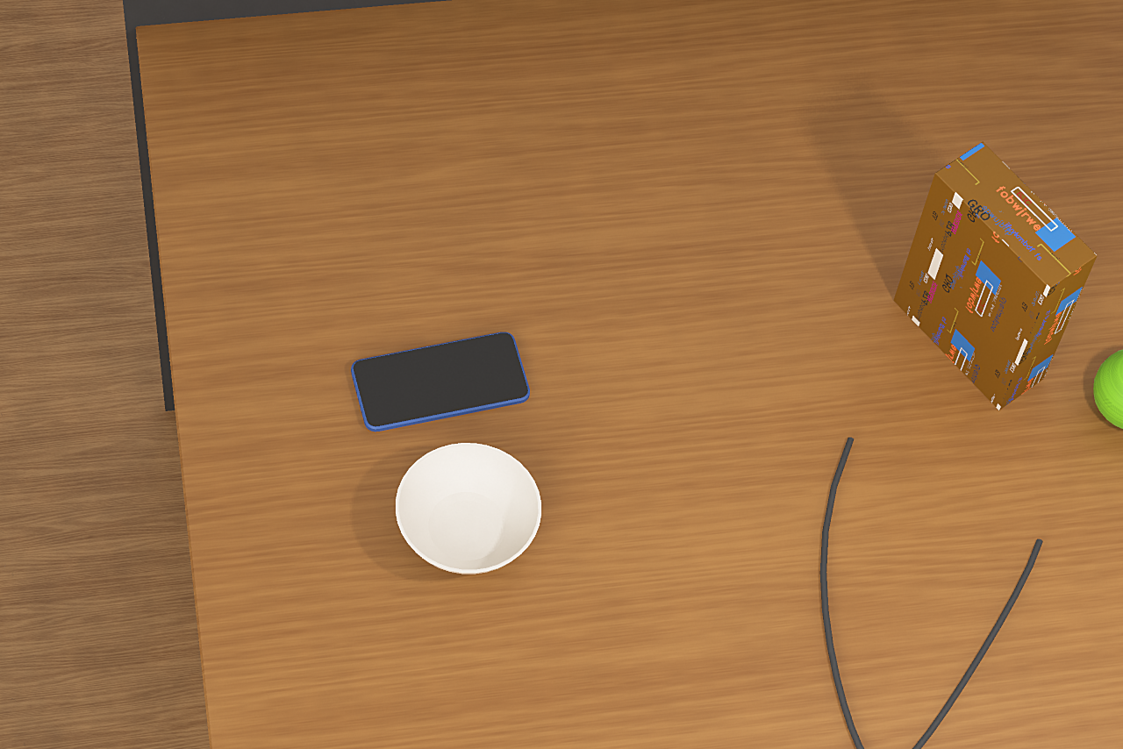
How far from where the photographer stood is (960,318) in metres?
2.66

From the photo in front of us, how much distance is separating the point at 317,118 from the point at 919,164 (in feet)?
1.97

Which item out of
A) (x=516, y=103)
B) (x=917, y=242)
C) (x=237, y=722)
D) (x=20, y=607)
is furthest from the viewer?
(x=20, y=607)

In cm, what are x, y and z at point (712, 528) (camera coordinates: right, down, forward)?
(13.9, 14.1, 260.5)

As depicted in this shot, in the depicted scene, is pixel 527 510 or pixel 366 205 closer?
pixel 527 510

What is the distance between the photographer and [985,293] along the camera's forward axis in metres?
2.59

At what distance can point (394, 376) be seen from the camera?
265.3 cm

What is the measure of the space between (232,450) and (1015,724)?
753mm

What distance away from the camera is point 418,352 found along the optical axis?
8.753ft

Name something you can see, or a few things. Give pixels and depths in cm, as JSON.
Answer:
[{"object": "bowl", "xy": [468, 508], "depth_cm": 259.4}]

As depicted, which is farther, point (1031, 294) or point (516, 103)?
point (516, 103)

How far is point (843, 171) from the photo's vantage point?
9.238ft

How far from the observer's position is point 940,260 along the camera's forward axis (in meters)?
2.63

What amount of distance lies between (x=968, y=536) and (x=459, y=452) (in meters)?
0.48

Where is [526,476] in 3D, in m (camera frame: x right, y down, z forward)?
(-0.031, 0.093, 2.573)

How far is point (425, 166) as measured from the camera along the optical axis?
278.4cm

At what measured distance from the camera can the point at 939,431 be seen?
2.67 meters
